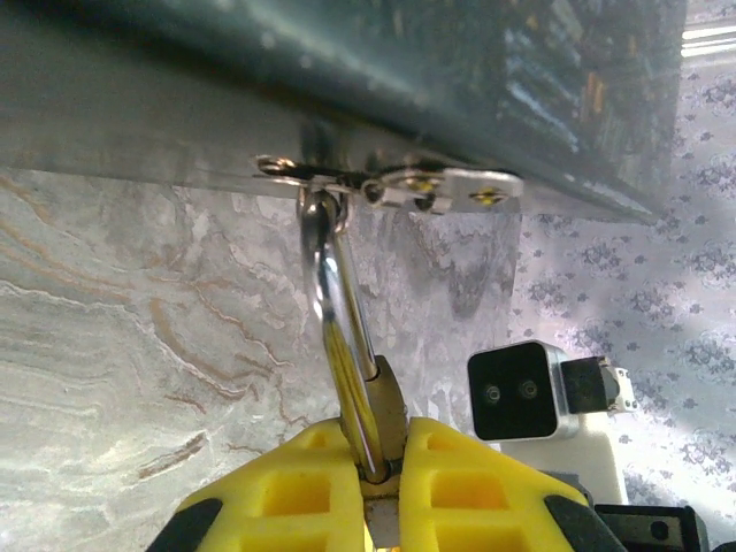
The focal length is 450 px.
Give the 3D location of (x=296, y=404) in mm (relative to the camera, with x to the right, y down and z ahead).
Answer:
(-33, 54, 191)

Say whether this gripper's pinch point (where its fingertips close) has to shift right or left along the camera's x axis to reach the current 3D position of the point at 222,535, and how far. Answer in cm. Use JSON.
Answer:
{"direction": "left", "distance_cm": 2.0}

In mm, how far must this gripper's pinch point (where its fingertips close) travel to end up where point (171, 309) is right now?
77

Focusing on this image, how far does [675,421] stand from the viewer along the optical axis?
539 mm

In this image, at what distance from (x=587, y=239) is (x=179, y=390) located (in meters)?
0.615

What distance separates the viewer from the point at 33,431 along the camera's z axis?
0.337ft

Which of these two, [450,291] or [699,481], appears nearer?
[450,291]

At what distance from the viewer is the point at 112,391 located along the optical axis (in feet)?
0.389

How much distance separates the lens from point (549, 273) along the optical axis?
2.102 ft

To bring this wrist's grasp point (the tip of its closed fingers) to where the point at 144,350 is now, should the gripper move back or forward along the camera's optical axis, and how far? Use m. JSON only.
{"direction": "forward", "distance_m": 0.033}

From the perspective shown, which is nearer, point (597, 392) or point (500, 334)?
point (597, 392)

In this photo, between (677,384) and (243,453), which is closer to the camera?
(243,453)

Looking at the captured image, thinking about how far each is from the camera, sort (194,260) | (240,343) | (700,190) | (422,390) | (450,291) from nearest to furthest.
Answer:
(194,260) → (240,343) → (422,390) → (450,291) → (700,190)

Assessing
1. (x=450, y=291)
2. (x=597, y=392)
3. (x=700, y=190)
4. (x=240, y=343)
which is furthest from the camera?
(x=700, y=190)

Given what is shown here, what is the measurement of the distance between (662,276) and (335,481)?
63.8 centimetres

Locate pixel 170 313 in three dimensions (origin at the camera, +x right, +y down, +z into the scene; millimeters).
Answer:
(-60, 11, 132)

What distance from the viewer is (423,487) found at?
6.6cm

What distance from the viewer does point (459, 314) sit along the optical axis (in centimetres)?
38.1

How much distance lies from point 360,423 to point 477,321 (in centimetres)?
37.6

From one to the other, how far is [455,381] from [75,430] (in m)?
0.320

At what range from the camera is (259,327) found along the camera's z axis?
0.167m

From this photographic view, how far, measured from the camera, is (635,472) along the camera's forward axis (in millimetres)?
544

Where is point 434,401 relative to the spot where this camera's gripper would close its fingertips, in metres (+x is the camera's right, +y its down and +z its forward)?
(0.045, 0.060, 0.250)

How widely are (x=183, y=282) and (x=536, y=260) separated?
0.595 m

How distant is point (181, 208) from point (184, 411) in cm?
6.2

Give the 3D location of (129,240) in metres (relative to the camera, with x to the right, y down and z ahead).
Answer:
(-0.065, -0.010, 0.119)

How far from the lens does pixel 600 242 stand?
621mm
